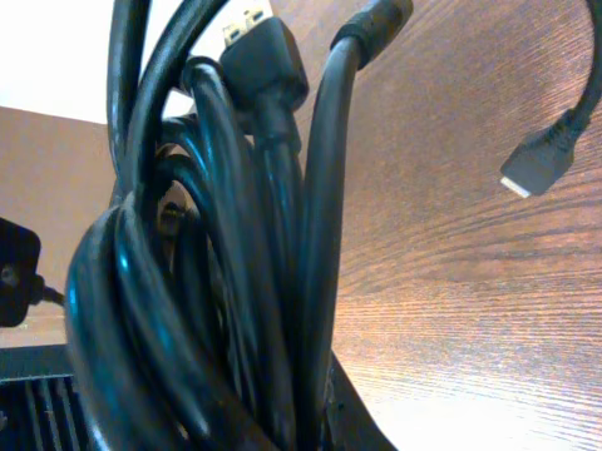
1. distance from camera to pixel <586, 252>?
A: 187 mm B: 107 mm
A
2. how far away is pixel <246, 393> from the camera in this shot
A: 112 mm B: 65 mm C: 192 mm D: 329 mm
B
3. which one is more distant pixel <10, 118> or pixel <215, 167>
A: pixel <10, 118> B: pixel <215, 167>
A
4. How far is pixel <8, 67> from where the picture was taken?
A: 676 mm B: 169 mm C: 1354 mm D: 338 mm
A
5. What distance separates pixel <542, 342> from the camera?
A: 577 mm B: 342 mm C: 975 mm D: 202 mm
D
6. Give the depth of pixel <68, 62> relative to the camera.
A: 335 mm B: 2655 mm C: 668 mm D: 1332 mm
C
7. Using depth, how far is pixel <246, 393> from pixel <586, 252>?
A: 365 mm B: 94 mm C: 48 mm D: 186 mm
D
